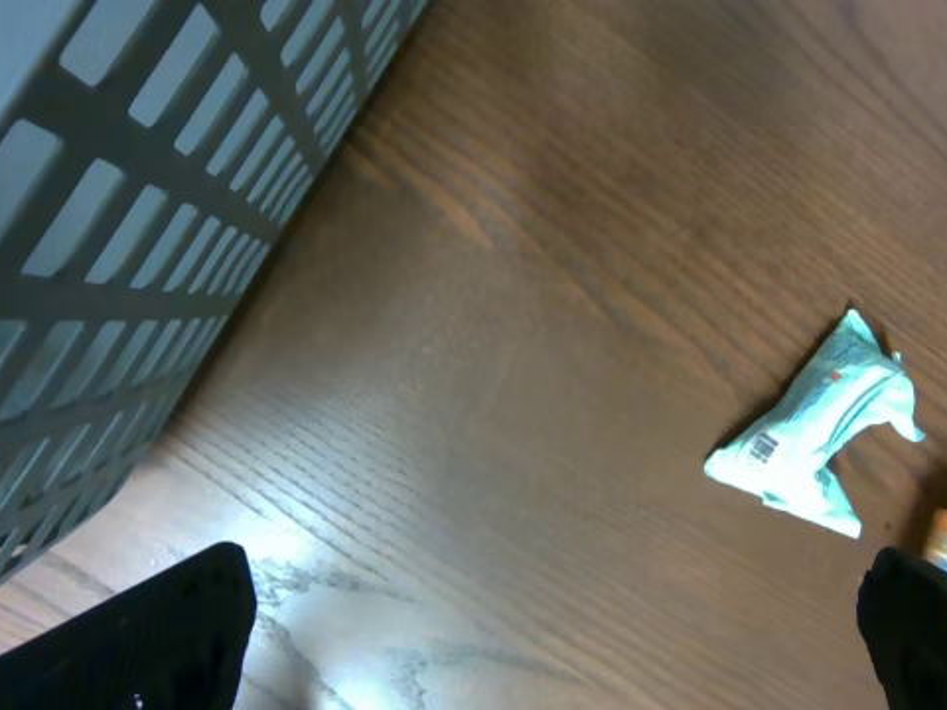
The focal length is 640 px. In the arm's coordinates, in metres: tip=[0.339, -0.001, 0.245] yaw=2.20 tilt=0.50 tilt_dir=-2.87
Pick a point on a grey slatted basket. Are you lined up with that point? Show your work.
Grey slatted basket: at (99, 233)
Where the gripper would land: (462, 422)
Offset right in the image ≈ -0.090 m
Offset up in the image ≈ 0.061 m
Image right, in the arm's axes = (cos(yaw), sin(yaw)) = (cos(2.20), sin(2.20)) = (-0.589, 0.808)
Image up, in the arm's axes = (-sin(yaw), cos(yaw)) = (-0.808, -0.589)
Move = offset right × image right + offset up × image up = -0.090 × (-0.589, 0.808) + 0.061 × (-0.808, -0.589) = (0.004, -0.109) m
Target = tip + move = (0.339, -0.001) + (0.004, -0.109) = (0.343, -0.110) m
Distance to move = √(0.004² + (-0.109)²) = 0.109 m
Lined up (within 0.02 m)? 0.109 ≥ 0.02, so no
